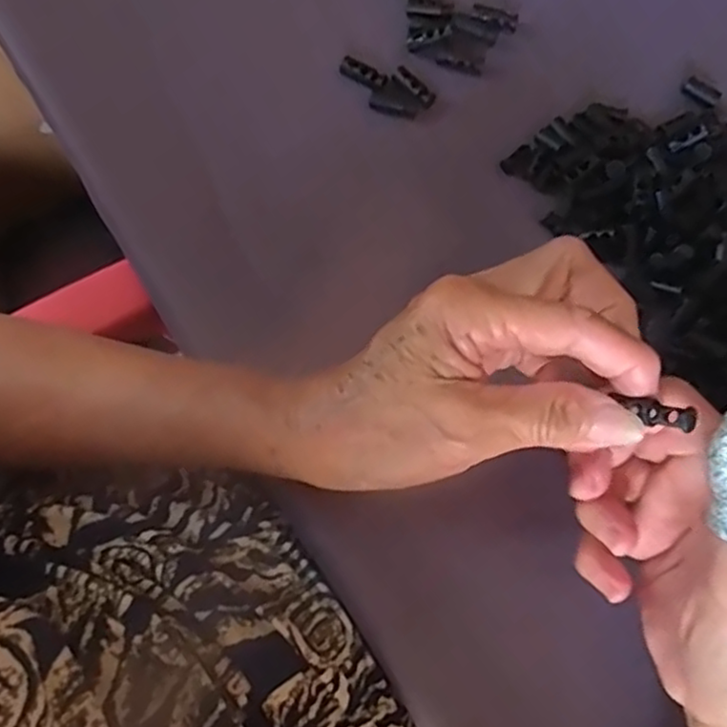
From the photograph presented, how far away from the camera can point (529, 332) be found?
22.4cm

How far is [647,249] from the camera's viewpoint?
1.051 feet

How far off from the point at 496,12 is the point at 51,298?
274 mm

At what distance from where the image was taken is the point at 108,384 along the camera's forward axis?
0.26m

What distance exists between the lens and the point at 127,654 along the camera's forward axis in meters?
0.24

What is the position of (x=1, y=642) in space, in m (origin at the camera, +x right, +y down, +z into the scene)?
(-0.109, 0.084, 0.205)

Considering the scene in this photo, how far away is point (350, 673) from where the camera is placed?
0.954 ft

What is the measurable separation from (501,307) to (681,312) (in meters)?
0.13

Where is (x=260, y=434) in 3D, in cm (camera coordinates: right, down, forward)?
(-3.6, 2.5, 24.2)

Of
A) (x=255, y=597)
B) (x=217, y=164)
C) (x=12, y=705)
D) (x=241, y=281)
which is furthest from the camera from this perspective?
(x=241, y=281)

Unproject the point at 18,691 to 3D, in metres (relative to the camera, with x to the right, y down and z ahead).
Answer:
(-0.100, 0.095, 0.197)

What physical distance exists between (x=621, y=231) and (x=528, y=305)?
4.73 inches

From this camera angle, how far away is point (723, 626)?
0.20 meters

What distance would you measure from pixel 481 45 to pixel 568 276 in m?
0.17

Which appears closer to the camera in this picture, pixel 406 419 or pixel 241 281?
pixel 406 419

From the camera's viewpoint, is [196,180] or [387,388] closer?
[387,388]

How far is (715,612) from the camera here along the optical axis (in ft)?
0.67

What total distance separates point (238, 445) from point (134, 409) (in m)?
0.04

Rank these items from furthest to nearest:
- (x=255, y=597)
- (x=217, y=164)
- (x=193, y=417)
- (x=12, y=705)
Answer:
1. (x=217, y=164)
2. (x=255, y=597)
3. (x=193, y=417)
4. (x=12, y=705)

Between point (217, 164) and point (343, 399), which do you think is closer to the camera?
point (343, 399)

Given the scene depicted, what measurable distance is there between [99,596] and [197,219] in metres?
0.61

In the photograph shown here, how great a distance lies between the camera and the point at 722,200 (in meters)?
0.32

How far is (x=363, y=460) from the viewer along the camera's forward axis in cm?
22.8
